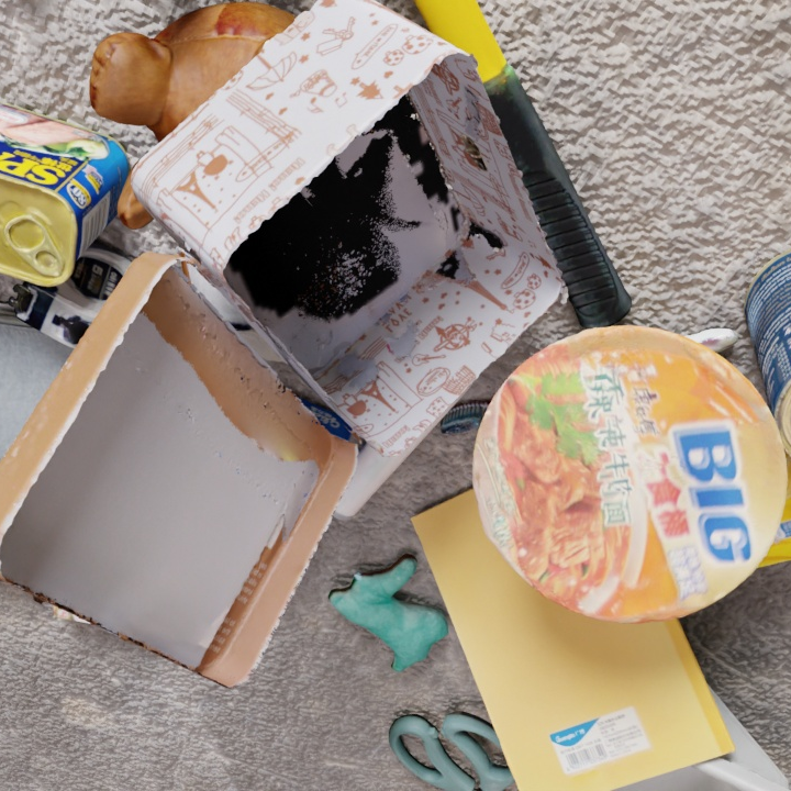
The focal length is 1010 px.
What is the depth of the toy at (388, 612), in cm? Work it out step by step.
Edges: (357, 572), (408, 667)
Actual size ~ 7.8 cm
Apparent size = sqrt((408 - 357)**2 + (667 - 572)**2) = 108 px
Distance = focal length * actual size / apparent size = 1010 * 7.8 / 108 = 72.9 cm
